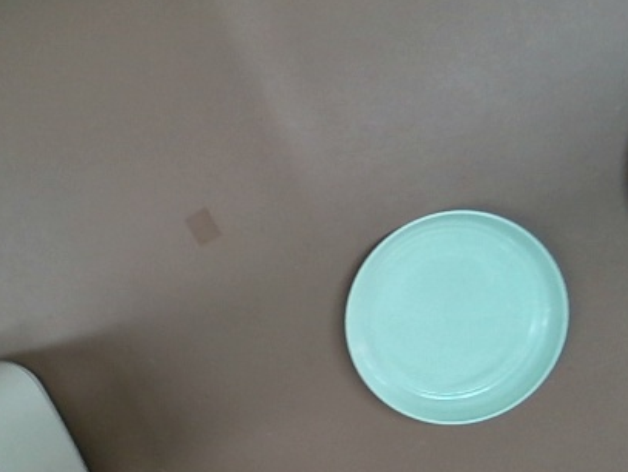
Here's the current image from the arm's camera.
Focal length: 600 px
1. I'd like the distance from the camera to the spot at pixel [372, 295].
22.0 in
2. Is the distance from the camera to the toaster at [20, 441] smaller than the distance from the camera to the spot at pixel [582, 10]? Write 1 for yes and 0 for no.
1
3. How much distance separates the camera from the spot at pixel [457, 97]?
22.1 in
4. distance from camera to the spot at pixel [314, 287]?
22.4 in
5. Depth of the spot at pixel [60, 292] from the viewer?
22.1 in
